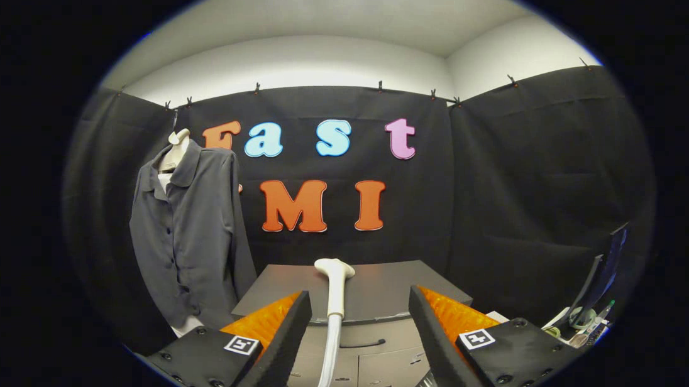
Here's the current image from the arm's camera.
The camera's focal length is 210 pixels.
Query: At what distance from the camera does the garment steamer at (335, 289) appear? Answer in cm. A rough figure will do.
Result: 43 centimetres
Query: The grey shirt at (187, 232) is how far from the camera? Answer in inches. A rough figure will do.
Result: 17 inches
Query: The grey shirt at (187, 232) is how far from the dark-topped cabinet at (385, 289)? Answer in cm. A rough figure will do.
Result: 57 centimetres
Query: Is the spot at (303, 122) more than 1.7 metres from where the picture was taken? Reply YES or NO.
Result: NO
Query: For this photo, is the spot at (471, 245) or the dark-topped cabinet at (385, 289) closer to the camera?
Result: the dark-topped cabinet at (385, 289)
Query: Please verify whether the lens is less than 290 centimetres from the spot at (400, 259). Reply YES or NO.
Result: YES
